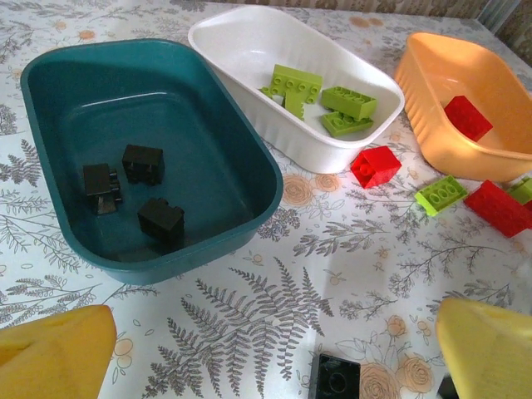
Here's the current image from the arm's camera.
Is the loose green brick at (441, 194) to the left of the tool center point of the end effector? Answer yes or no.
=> no
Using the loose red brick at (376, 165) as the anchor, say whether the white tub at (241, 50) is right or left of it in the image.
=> left
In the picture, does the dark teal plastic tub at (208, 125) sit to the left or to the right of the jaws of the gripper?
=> left
